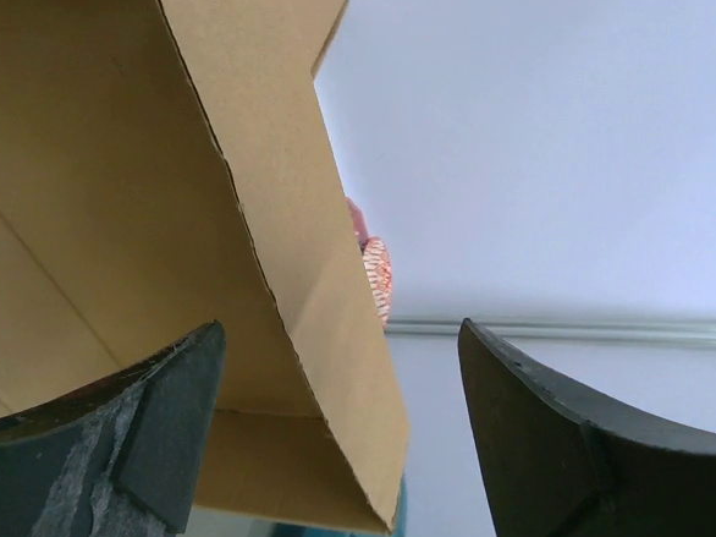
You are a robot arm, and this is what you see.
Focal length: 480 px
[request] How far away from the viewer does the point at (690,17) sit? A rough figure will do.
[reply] 48 cm
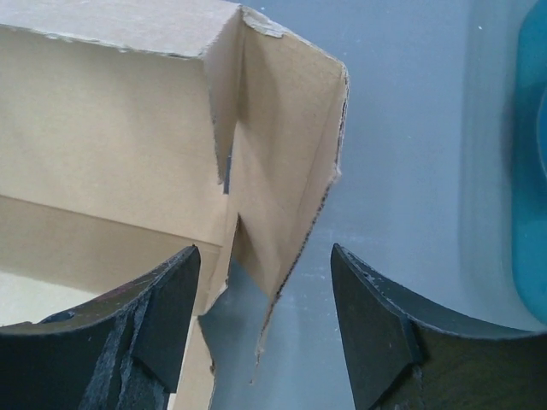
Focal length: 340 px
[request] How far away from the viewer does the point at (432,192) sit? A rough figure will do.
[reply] 29 cm
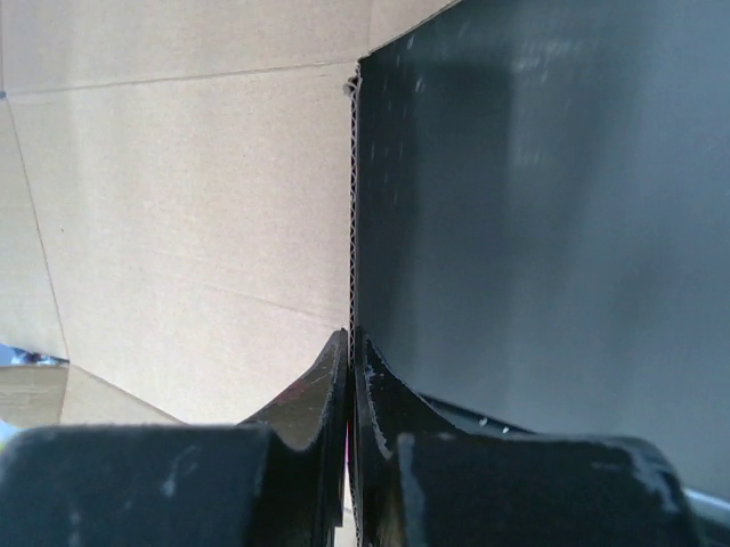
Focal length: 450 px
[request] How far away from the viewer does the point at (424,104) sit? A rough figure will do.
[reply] 16 cm
